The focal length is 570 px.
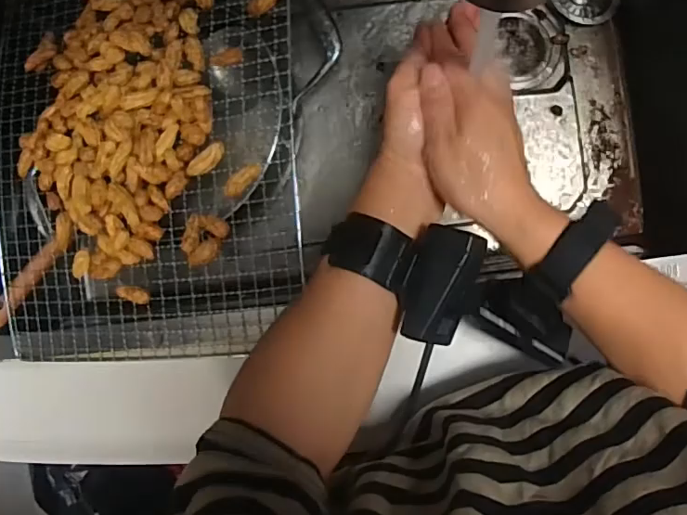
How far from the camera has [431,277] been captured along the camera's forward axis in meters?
0.326

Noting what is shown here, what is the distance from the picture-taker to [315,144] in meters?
0.655

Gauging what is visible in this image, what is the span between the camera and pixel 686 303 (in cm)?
28.0

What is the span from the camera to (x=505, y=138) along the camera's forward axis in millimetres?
331

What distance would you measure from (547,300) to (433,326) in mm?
73

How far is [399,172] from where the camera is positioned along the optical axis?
1.172 feet

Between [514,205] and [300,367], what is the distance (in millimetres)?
158

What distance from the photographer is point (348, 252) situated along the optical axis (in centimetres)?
34.4

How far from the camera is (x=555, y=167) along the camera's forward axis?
0.609 m

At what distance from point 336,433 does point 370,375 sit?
0.138ft

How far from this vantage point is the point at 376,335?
341 millimetres

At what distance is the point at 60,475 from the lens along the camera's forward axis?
0.598 metres

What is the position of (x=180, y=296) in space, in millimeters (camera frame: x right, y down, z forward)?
(-134, 32, 454)

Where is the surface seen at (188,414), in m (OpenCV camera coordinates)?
(-0.133, 0.128, 0.452)

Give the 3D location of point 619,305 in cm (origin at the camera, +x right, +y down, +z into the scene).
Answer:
(15.2, 2.8, 29.1)
